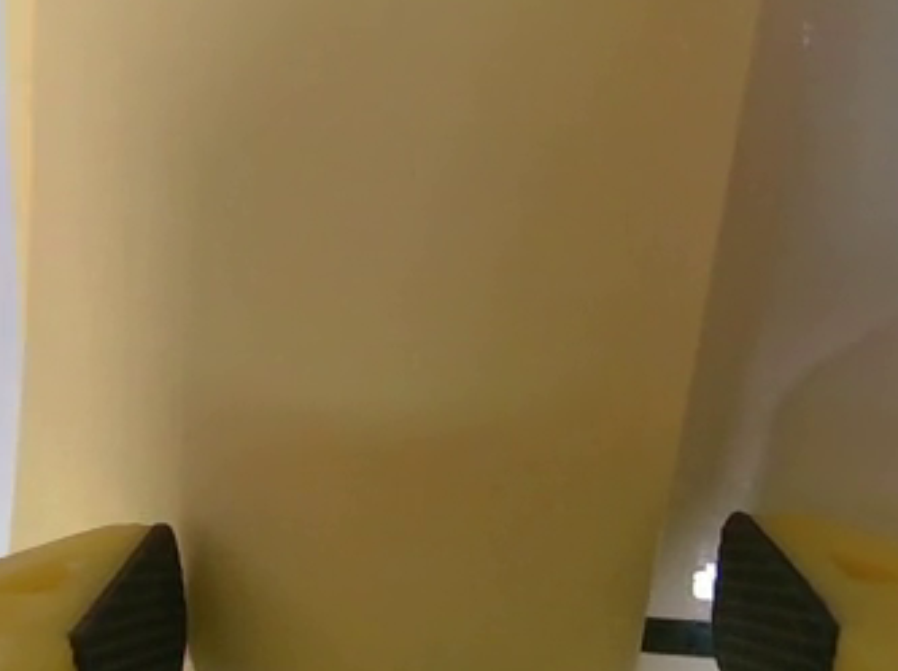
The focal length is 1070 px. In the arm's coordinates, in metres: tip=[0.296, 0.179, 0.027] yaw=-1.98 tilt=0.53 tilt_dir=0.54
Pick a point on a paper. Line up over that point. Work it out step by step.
Paper: at (400, 63)
Where the gripper would land: (484, 534)
Gap right in the picture ≈ -0.007 m
Gap up in the picture ≈ 0.044 m
Picture right, in the arm's axes = (cos(yaw), sin(yaw)) = (cos(-1.98), sin(-1.98)) = (-0.398, -0.917)
Picture up, in the arm's axes = (-sin(yaw), cos(yaw)) = (0.917, -0.398)
Move = gap right × picture right + gap up × picture up = -0.007 × (-0.398, -0.917) + 0.044 × (0.917, -0.398) = (0.043, -0.011) m
Target = tip + move = (0.296, 0.179) + (0.043, -0.011) = (0.339, 0.168) m
Length of the move = √(0.043² + (-0.011)²) = 0.044 m
Lined up already (within 0.02 m)? 0.044 ≥ 0.02, so no
